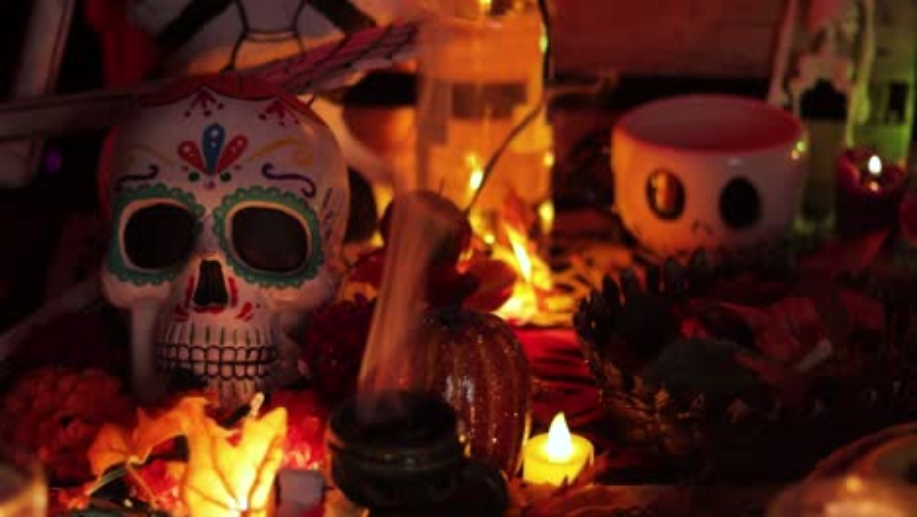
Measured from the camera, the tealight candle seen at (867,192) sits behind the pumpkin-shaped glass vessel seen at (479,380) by 0.25 m.
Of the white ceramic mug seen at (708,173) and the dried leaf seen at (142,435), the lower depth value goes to the dried leaf.
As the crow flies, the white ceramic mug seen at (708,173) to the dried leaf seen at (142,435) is 0.41 m.
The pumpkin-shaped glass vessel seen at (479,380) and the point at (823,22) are 0.47 m apart.
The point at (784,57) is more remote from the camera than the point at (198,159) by 0.35 m.
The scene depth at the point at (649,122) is 1.46 m.
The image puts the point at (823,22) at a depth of 1.51 m.
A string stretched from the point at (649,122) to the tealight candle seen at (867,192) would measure 0.14 m.
